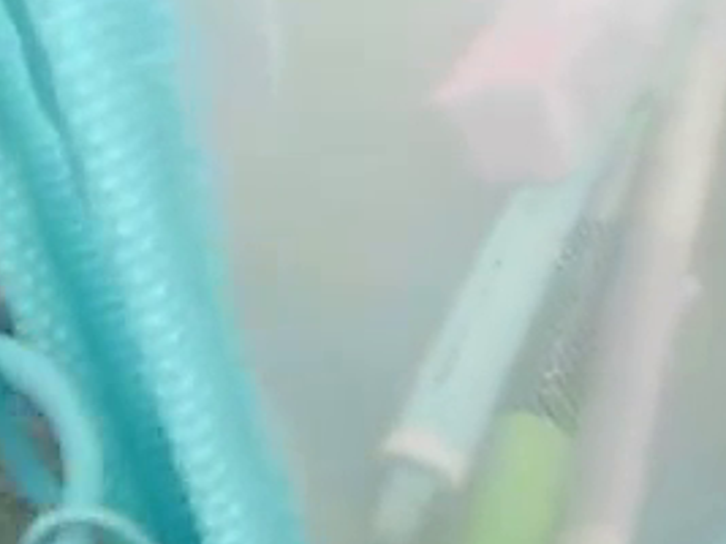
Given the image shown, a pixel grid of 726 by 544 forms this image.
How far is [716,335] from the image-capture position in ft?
0.747

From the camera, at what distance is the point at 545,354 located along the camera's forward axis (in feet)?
0.689

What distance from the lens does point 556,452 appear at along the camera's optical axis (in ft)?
0.670

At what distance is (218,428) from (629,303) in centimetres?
13.8

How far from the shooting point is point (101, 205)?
96 millimetres

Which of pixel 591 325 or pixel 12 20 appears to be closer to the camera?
pixel 12 20

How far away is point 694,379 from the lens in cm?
22.2

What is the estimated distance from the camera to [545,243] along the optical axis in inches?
8.58

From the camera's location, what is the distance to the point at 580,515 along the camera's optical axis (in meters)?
0.203

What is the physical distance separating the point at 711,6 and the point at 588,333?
0.083 m

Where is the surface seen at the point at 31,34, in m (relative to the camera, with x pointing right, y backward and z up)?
(-0.024, -0.095, 0.017)

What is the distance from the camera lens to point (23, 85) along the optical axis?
0.313 ft

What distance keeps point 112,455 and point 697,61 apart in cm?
18.3

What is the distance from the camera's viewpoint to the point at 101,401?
0.324 ft

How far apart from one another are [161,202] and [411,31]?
130 mm

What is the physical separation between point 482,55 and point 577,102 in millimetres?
21

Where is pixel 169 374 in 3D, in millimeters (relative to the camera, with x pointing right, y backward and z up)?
(-15, -96, -8)

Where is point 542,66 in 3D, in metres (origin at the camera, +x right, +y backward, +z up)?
(0.033, -0.231, 0.038)

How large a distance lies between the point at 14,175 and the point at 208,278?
0.017 meters
